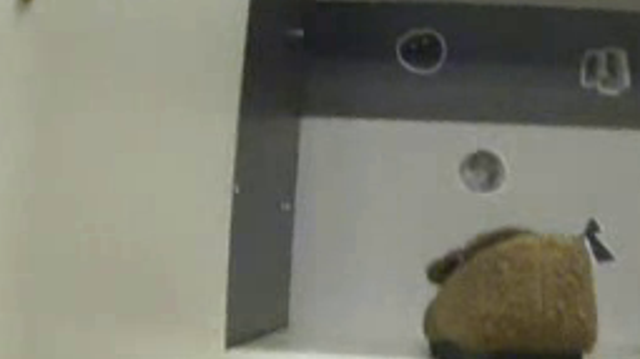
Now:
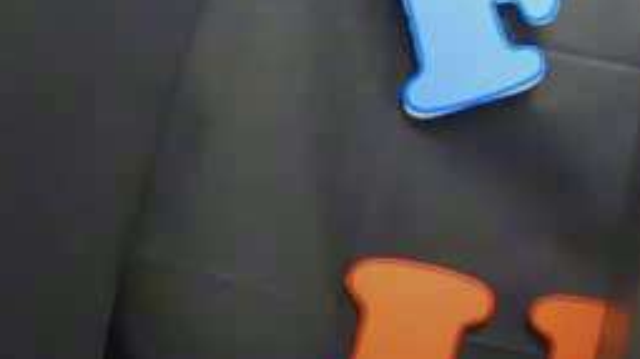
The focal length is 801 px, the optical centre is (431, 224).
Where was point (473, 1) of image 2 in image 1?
out of view
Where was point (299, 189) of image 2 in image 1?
hidden
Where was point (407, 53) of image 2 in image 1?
out of view
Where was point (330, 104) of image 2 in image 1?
out of view
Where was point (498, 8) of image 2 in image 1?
out of view
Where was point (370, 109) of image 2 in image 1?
out of view
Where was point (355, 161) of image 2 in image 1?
hidden
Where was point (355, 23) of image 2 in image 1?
out of view
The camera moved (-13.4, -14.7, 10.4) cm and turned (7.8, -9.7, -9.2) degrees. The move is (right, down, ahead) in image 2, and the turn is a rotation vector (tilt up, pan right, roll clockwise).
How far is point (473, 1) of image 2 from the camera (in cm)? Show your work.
In image 1: out of view, so can't triangulate
Depth by eye ~ 98.4 cm
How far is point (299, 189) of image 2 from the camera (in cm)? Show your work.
In image 1: hidden, so can't triangulate
Depth by eye ~ 89.0 cm
